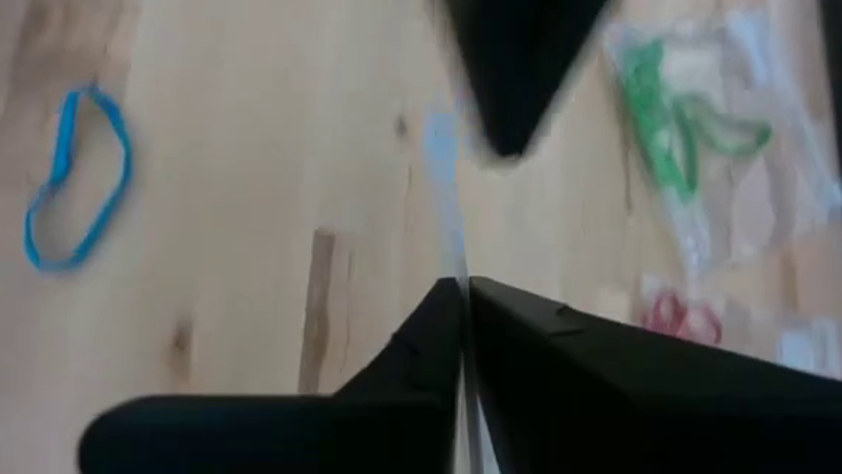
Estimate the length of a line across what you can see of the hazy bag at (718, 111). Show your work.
Actual span ≈ 15.4 cm
Edges: (684, 25), (771, 244)
Apparent span = sqrt((771 - 684)^2 + (244 - 25)^2) = 236 px
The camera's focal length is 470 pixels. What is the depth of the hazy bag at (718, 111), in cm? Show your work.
Distance = focal length * actual span / apparent span = 470 * 15.4 / 236 = 30.7 cm
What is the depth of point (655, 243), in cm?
27.4
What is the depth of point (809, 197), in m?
0.32
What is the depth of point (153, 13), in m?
0.22
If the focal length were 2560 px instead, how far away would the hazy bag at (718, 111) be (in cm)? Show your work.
Distance = focal length * actual span / apparent span = 2560 * 15.4 / 236 = 167.1 cm
